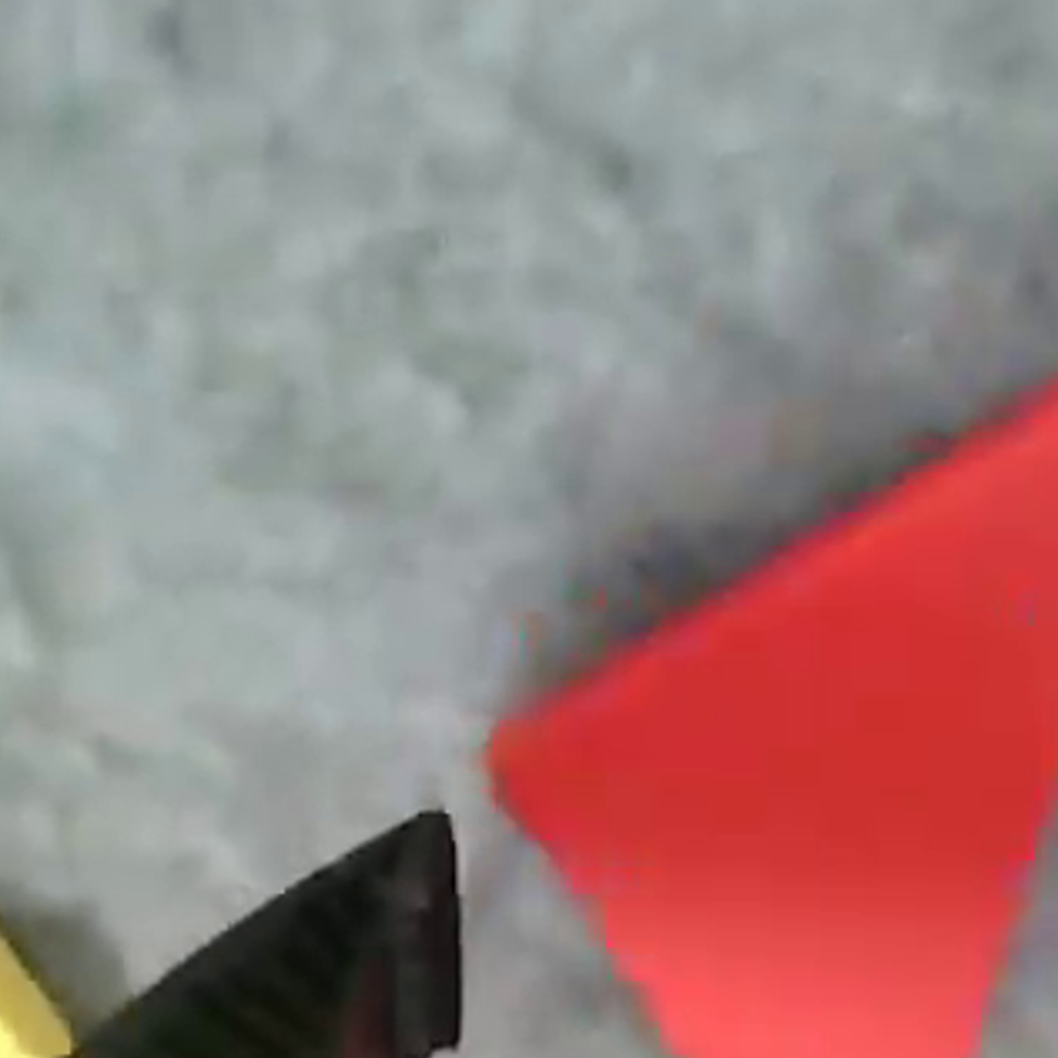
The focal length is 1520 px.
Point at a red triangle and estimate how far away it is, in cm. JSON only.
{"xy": [855, 795], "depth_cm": 12.9}
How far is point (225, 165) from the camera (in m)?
0.125
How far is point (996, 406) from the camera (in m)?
0.129
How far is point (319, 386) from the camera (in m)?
0.129
